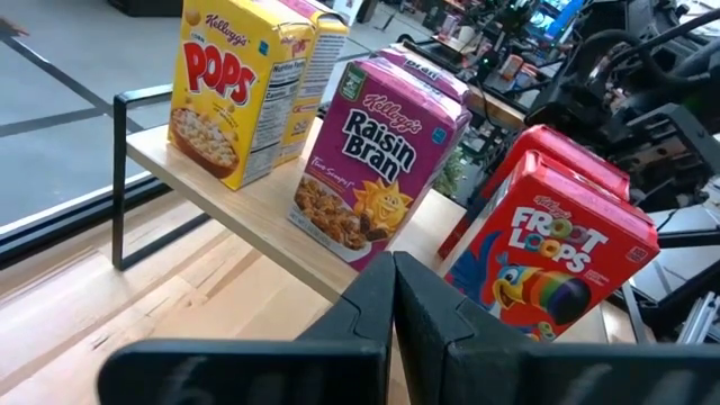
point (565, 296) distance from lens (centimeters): 19.7
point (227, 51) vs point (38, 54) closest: point (227, 51)
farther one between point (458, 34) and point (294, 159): point (458, 34)
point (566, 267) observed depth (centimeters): 19.1
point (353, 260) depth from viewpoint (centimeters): 25.1
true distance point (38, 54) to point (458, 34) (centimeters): 228.2
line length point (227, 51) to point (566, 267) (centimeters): 23.2
